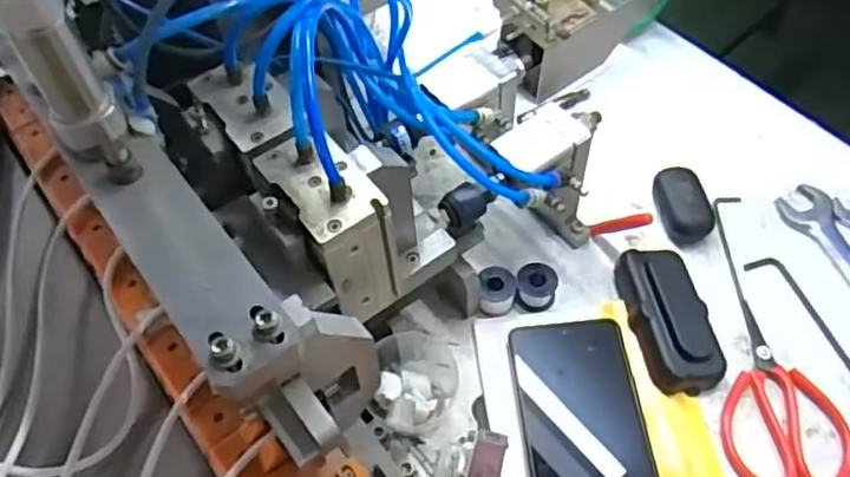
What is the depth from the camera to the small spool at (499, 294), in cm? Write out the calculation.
Edges: (497, 266), (497, 316)
True span across the line of sight ≈ 3.7 cm
Span in pixels = 316 - 266 = 50 px
Focal length ≈ 730 px
Depth = focal length × true span / span in pixels = 730 × 3.7 / 50 = 54.0 cm
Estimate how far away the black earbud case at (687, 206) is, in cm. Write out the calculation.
Edges: (665, 168), (698, 242)
True span across the line of sight ≈ 6.3 cm
Span in pixels = √((698 - 665)² + (242 - 168)²) = 81 px
Depth = focal length × true span / span in pixels = 730 × 6.3 / 81 = 56.8 cm
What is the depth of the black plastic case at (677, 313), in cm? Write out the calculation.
Edges: (634, 249), (694, 396)
True span across the line of sight ≈ 11.2 cm
Span in pixels = √((694 - 634)² + (396 - 249)²) = 159 px
Depth = focal length × true span / span in pixels = 730 × 11.2 / 159 = 51.4 cm
